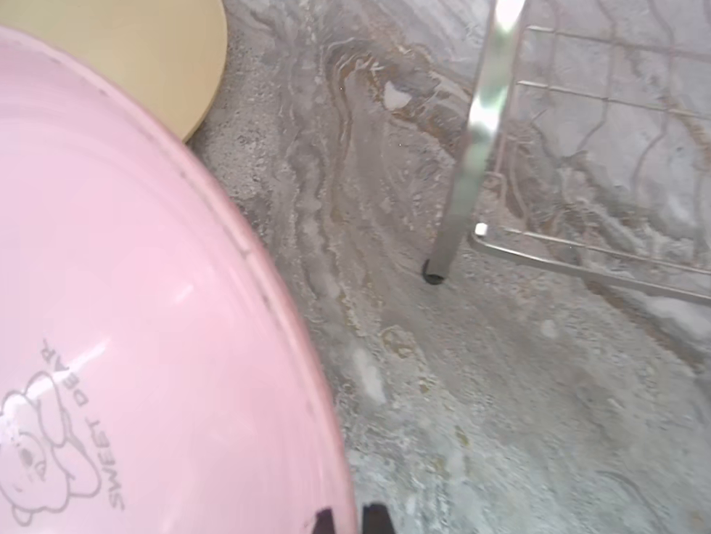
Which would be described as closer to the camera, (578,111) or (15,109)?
(15,109)

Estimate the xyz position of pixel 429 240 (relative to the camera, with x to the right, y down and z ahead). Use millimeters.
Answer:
(48, -16, 321)

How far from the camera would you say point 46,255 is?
0.127 metres

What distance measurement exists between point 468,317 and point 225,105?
0.217 m

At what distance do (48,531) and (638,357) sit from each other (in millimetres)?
307

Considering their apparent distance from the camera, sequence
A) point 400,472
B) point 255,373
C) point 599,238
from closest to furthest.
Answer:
point 255,373 < point 400,472 < point 599,238

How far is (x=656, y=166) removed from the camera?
330 millimetres

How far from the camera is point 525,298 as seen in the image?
311mm

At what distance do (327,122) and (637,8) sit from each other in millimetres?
241

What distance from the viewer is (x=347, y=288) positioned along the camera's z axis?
31.4 centimetres

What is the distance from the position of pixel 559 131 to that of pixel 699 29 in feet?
0.428

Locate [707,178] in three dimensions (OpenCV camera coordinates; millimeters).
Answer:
(233, -55, 328)

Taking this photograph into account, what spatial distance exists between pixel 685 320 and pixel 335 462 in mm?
300

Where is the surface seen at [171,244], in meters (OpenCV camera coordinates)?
(-0.043, -0.005, 0.112)

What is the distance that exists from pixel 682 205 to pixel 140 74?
382 millimetres

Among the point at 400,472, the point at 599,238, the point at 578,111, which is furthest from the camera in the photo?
the point at 578,111

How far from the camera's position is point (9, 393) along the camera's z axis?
0.445 feet

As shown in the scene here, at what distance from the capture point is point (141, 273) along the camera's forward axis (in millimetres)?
117

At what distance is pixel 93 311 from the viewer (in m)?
0.125

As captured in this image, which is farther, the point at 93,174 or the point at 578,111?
the point at 578,111

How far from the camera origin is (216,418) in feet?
0.371

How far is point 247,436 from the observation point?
0.109m

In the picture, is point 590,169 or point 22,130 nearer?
point 22,130
